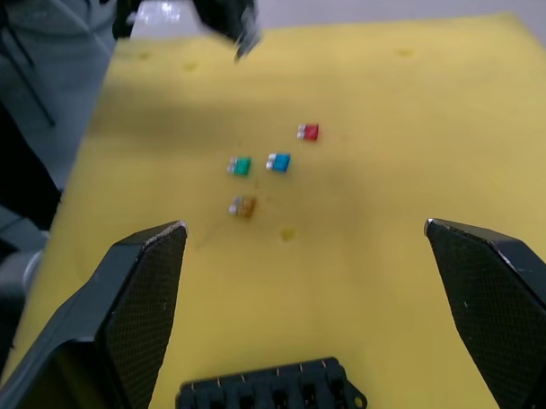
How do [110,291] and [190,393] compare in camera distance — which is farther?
[190,393]

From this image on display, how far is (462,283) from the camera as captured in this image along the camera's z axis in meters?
0.084

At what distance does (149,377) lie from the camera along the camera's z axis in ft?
0.244

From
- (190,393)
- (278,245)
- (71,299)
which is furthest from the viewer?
(278,245)

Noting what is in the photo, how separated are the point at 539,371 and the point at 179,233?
8.5cm

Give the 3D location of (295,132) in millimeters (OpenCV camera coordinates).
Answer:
(21, -69, 335)

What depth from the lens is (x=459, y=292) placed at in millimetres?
86

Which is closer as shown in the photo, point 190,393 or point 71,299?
point 71,299

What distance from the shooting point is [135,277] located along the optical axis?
6.8 centimetres

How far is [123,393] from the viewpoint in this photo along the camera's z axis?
63 mm

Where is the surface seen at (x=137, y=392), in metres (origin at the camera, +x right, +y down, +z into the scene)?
(-0.026, 0.037, 0.068)

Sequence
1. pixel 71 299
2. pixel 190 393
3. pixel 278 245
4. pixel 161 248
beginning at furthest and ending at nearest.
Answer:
pixel 278 245 → pixel 190 393 → pixel 161 248 → pixel 71 299

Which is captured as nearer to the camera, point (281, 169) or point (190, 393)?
point (190, 393)

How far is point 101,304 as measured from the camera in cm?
6.1

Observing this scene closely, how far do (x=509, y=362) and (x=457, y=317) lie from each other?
0.019 meters

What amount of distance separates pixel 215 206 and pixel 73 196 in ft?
0.399

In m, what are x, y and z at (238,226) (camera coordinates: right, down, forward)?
(-0.027, 0.017, 0.275)

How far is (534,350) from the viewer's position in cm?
6.1

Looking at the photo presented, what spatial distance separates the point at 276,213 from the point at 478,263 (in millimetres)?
209

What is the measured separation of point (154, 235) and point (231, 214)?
197 millimetres

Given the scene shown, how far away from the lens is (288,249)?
0.262 meters

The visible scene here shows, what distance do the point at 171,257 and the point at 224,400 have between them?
0.419ft

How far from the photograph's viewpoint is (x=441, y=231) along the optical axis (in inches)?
3.71
